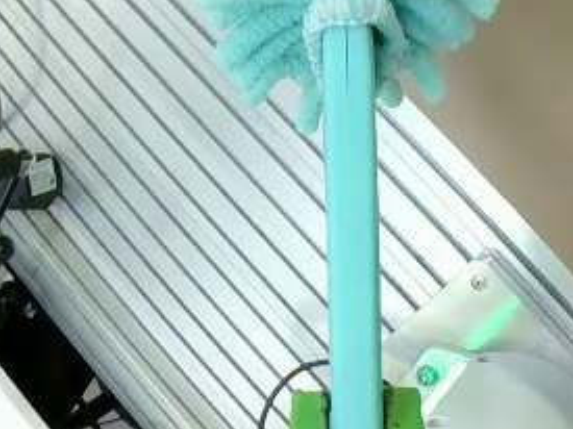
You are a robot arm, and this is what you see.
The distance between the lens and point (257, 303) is 63 centimeters.
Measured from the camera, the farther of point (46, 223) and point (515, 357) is point (46, 223).
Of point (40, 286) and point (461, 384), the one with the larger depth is point (40, 286).
